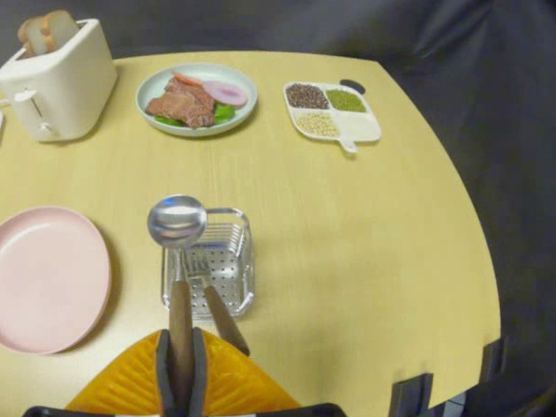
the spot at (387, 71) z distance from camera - 75.0 cm
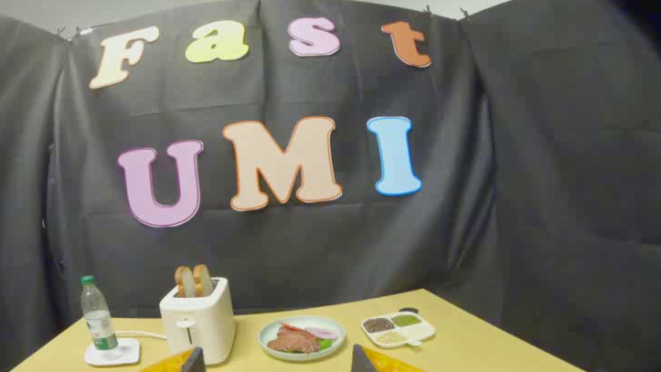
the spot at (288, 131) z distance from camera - 95.5 cm
